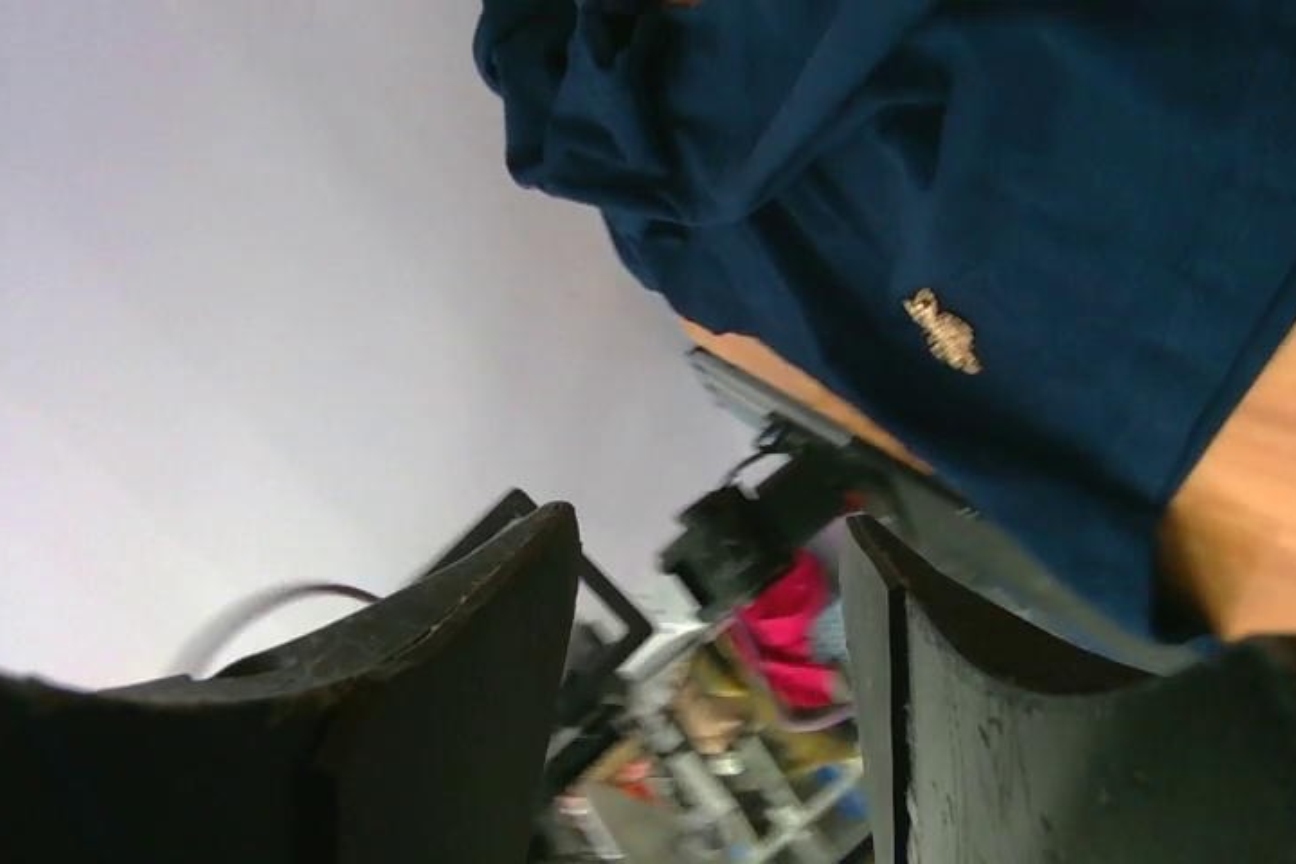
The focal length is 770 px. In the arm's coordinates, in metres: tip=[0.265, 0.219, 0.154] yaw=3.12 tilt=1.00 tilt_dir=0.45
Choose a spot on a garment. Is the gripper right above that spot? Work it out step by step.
Garment: pixel (1097, 166)
Spot straight below the gripper: (1193, 169)
Gap right in the image ≈ -0.019 m
Gap up in the image ≈ -0.017 m
Image right, in the arm's axes = (cos(yaw), sin(yaw)) = (cos(3.12), sin(3.12)) = (-1.000, 0.022)
Image up, in the arm's axes = (-sin(yaw), cos(yaw)) = (-0.022, -1.000)
Move = gap right * image right + gap up * image up = -0.019 * (-1.000, 0.022) + (-0.017) * (-0.022, -1.000) = (0.019, 0.017) m
Target = tip + move = (0.265, 0.219) + (0.019, 0.017) = (0.284, 0.236) m
Length of the move = sqrt(0.019^2 + 0.017^2) = 0.025 m
Lined up (within 0.02 m)? 0.025 >= 0.02, so no
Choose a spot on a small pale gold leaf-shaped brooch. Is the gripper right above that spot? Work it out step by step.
Small pale gold leaf-shaped brooch: pixel (949, 333)
Spot straight below the gripper: (1193, 169)
Gap right in the image ≈ -0.032 m
Gap up in the image ≈ -0.148 m
Image right, in the arm's axes = (cos(yaw), sin(yaw)) = (cos(3.12), sin(3.12)) = (-1.000, 0.022)
Image up, in the arm's axes = (-sin(yaw), cos(yaw)) = (-0.022, -1.000)
Move = gap right * image right + gap up * image up = -0.032 * (-1.000, 0.022) + (-0.148) * (-0.022, -1.000) = (0.035, 0.147) m
Target = tip + move = (0.265, 0.219) + (0.035, 0.147) = (0.300, 0.366) m
Length of the move = sqrt(0.035^2 + 0.147^2) = 0.151 m
Lined up (within 0.02 m)? 0.151 >= 0.02, so no
